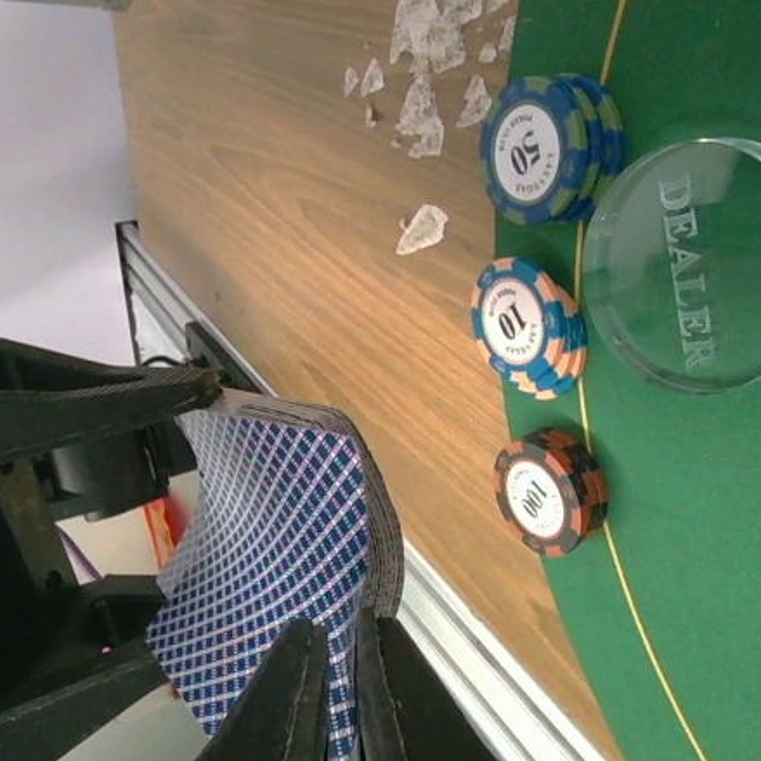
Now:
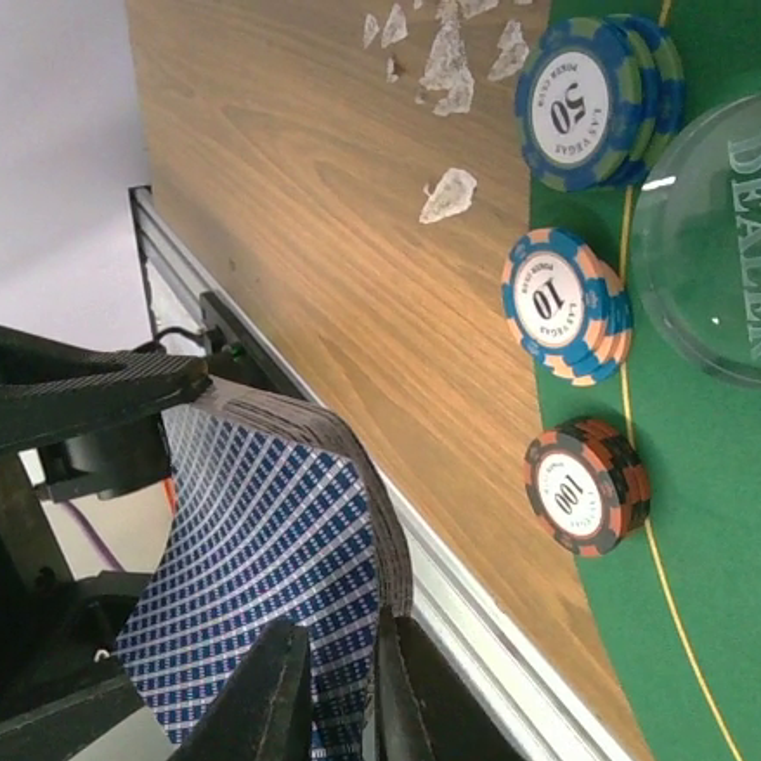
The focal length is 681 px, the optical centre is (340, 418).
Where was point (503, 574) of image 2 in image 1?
[477, 582]
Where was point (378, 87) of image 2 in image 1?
[358, 132]
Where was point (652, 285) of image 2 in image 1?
[601, 306]
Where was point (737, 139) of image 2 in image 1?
[666, 180]
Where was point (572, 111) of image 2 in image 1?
[529, 155]
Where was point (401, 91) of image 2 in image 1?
[378, 135]
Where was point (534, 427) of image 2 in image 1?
[503, 439]
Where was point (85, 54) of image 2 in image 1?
[76, 96]
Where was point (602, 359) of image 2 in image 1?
[561, 374]
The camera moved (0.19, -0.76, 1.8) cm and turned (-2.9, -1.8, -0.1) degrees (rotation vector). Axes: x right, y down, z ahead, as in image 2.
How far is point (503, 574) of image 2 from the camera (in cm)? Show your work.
Match in image 1: (477, 582)
Lens distortion: small
With the camera's turn undone = (477, 582) rotated by (2.9, 1.8, 0.1) degrees = (498, 547)
Shift in y = 547 - 574 = -27 px
Pixels from centre = 547 - 418 = 129 px
Depth = (focal length * move down - pixels from centre * move ahead) / shift = (681 * (-0.76) - 129 * 1.8) / (-27) = (-517.56 - 232.2) / (-27) = -749.76 / (-27) = 27.8 cm
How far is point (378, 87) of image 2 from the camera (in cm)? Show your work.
Match in image 1: (358, 132)
Lens distortion: small
With the camera's turn undone = (358, 132) rotated by (2.9, 1.8, 0.1) degrees = (381, 90)
Shift in x = 381 - 378 = 3 px, too small to triangulate
Estimated depth ≈ 25.9 cm
